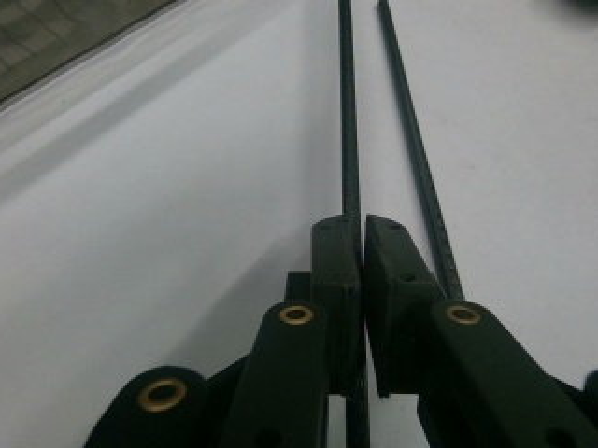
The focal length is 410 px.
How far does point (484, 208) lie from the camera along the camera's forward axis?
0.461 ft

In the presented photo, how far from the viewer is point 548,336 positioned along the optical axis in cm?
12.3

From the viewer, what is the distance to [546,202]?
143 millimetres

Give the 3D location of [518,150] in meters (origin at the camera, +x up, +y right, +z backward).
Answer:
(0.028, 0.085, -0.152)

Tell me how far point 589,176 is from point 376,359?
0.411 feet

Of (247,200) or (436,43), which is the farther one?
(436,43)

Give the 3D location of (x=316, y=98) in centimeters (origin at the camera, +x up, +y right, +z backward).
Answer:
(4.8, 0.7, -15.5)

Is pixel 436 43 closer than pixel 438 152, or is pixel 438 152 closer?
pixel 438 152

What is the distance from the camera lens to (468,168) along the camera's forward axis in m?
0.147

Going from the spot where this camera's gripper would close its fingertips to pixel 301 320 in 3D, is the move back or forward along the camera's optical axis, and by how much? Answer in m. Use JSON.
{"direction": "back", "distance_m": 0.044}

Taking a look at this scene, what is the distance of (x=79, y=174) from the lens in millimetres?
136

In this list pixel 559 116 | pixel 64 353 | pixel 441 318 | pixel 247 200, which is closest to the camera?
pixel 441 318

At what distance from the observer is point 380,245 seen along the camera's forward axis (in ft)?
0.288

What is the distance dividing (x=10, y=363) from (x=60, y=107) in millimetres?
86

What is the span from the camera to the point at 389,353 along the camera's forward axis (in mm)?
77

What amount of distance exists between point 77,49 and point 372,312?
14.2cm

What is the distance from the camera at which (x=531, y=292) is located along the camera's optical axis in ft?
0.422

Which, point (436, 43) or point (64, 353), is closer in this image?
point (64, 353)

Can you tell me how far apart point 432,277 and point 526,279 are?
0.073 meters

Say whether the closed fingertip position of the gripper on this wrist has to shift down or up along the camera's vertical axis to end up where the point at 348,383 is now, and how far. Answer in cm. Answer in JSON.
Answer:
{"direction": "down", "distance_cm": 2.4}

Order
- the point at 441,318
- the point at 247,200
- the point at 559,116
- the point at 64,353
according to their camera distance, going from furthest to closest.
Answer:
1. the point at 559,116
2. the point at 247,200
3. the point at 64,353
4. the point at 441,318

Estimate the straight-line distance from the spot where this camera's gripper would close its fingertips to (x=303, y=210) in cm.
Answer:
2.9

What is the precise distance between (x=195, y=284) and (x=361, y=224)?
0.053 metres

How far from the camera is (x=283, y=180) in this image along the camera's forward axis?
0.459ft

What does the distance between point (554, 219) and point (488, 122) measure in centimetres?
4.5

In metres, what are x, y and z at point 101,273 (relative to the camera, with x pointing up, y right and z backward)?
(-0.015, -0.058, -0.123)

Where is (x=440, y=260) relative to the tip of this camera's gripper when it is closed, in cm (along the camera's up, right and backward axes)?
(-0.5, 3.1, -1.8)
